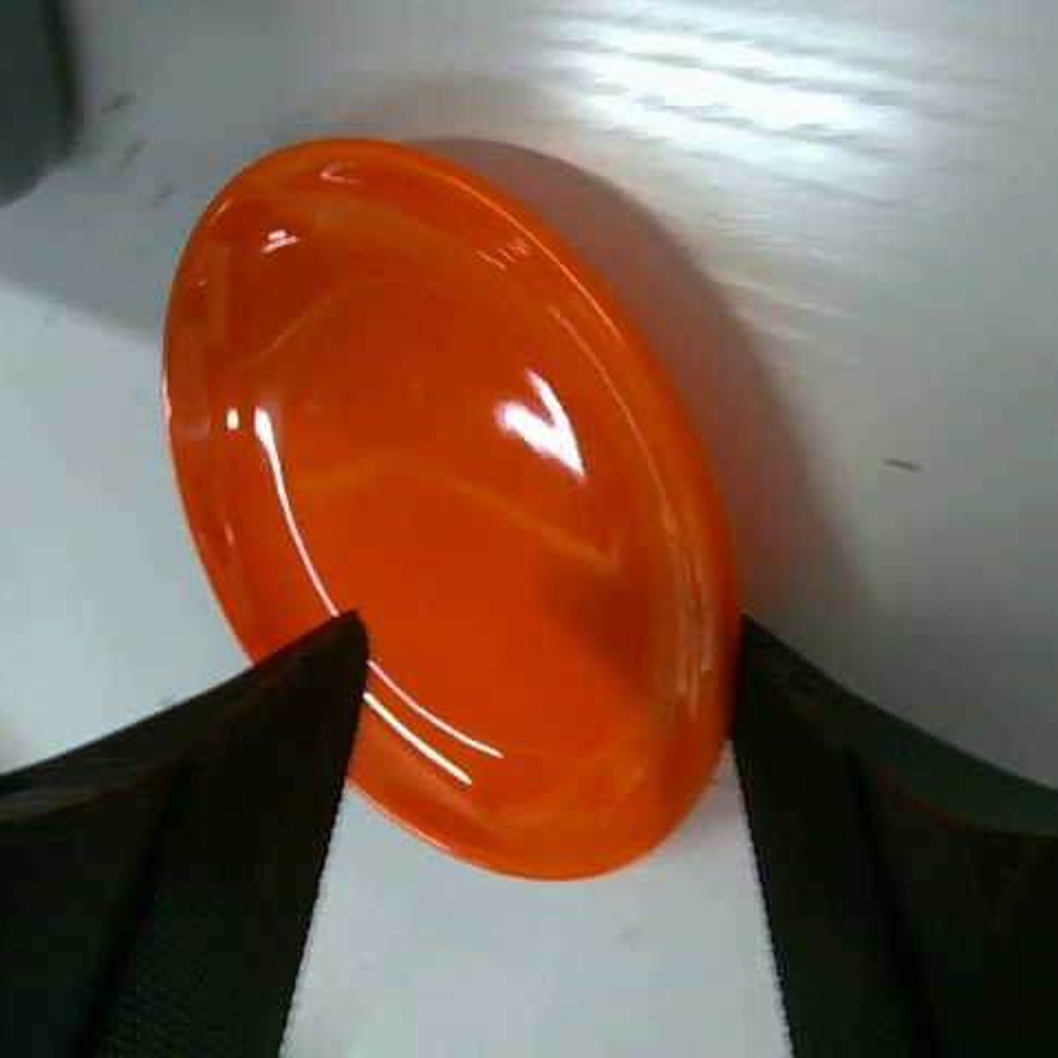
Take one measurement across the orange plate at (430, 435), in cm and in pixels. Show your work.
Actual size ≈ 13.7 cm
Edge pixels: (275, 156), (628, 861)
Size in the image = √((628 − 275)² + (861 − 156)²) = 788 px
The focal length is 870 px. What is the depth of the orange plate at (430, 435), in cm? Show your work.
Depth = focal length × actual size / size in the image = 870 × 13.7 / 788 = 15.1 cm
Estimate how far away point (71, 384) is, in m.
0.272
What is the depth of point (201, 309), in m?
0.175
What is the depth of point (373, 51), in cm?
14.5
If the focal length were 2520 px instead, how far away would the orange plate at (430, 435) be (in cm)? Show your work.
Depth = focal length × actual size / size in the image = 2520 × 13.7 / 788 = 43.8 cm
